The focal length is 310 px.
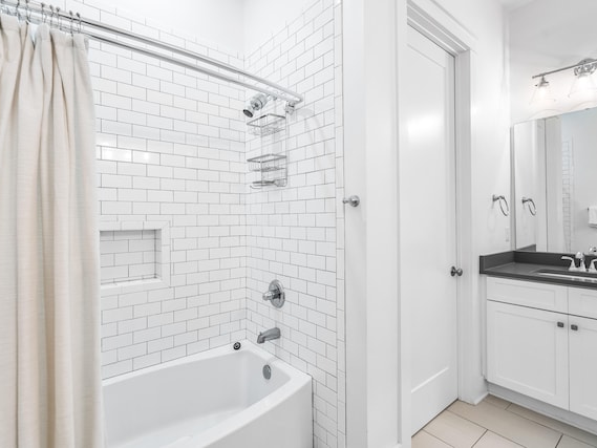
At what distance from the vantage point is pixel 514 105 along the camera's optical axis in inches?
102

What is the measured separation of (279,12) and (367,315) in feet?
6.06

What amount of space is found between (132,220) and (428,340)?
1.99 meters

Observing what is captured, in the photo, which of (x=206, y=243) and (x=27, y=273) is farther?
(x=206, y=243)

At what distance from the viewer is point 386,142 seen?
1.50m

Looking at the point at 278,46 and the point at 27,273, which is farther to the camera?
the point at 278,46

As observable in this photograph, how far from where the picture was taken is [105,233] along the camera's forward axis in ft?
5.84

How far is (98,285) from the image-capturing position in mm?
1075

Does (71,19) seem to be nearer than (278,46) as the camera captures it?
Yes

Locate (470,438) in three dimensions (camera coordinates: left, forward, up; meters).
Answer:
(-1.05, 1.84, -1.31)

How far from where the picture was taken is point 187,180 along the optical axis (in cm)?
201

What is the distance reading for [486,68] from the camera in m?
2.33

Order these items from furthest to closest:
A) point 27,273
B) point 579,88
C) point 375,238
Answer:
point 579,88 → point 375,238 → point 27,273

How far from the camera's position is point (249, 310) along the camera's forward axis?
2.24m

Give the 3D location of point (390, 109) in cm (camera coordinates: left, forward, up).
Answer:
(-46, 152, 57)

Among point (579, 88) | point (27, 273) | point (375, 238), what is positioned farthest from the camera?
point (579, 88)

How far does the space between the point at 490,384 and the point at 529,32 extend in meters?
2.88

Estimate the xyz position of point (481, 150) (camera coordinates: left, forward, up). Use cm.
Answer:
(-137, 225, 55)

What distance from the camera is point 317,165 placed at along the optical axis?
5.39ft

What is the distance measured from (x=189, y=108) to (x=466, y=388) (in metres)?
2.76

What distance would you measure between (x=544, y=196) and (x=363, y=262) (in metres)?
1.97

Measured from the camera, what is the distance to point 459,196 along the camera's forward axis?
87.1 inches

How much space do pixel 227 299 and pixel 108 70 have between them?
1.54m
